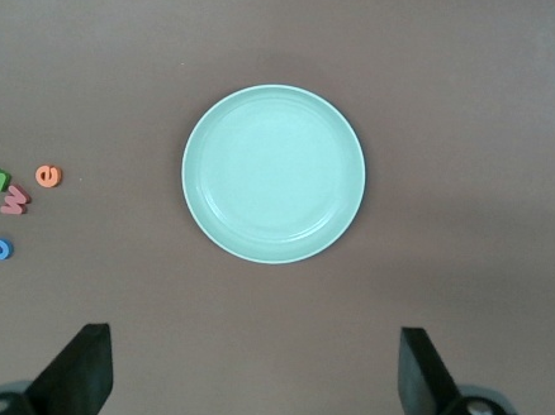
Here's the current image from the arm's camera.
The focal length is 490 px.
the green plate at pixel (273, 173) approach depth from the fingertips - 15.4in
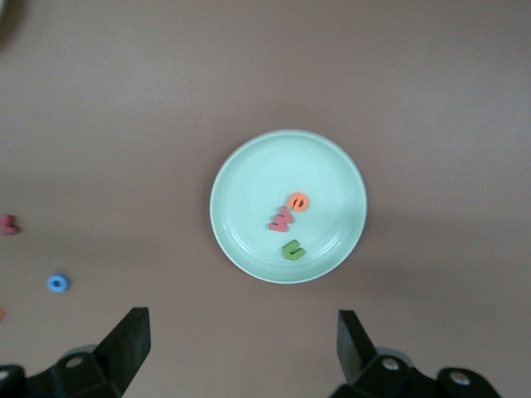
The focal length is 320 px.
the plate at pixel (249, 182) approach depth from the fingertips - 10.4in
